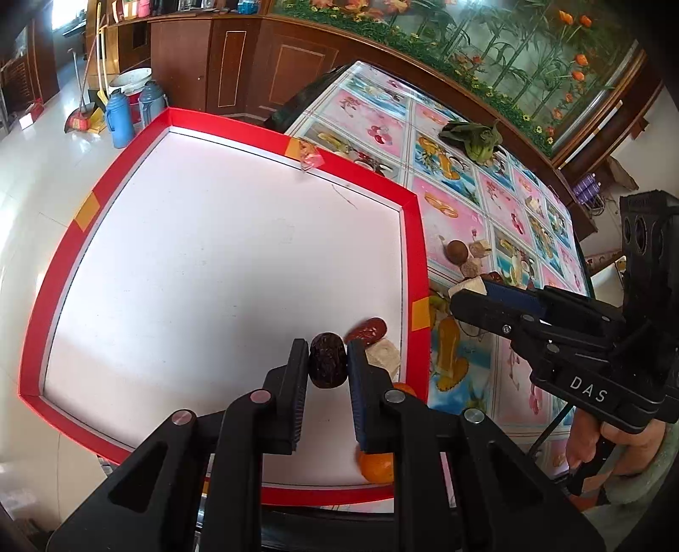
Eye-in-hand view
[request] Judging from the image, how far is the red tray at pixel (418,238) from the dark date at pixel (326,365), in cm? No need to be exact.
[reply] 16 centimetres
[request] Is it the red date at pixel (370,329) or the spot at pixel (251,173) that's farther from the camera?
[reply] the spot at pixel (251,173)
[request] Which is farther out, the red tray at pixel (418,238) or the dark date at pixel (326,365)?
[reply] the red tray
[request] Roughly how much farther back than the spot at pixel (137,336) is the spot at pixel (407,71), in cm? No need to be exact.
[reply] 78 centimetres
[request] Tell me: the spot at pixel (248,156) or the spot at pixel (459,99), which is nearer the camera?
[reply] the spot at pixel (248,156)
